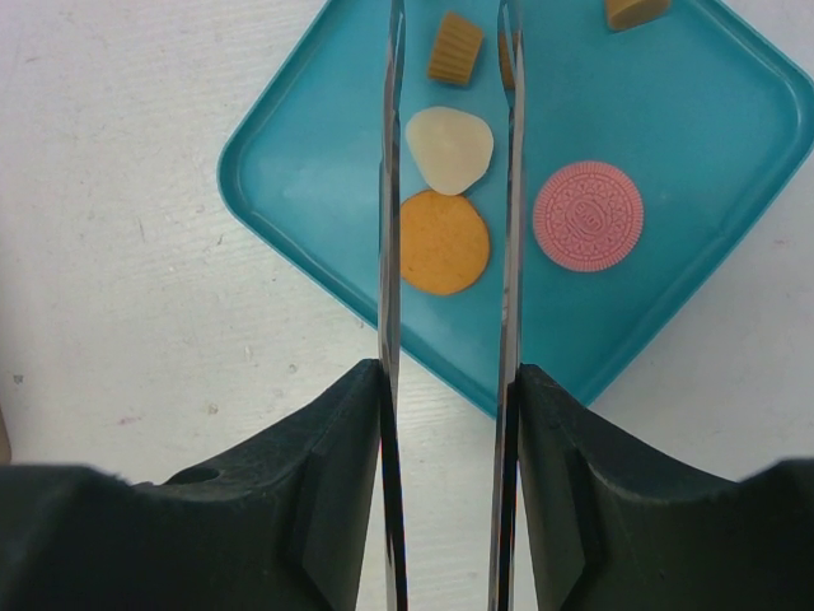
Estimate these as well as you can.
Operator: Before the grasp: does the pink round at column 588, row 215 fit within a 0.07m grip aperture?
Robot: Yes
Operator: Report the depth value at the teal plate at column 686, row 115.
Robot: 22.4cm
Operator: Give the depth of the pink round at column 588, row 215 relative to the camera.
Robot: 22.4cm
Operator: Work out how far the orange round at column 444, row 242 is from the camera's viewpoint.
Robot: 22.7cm
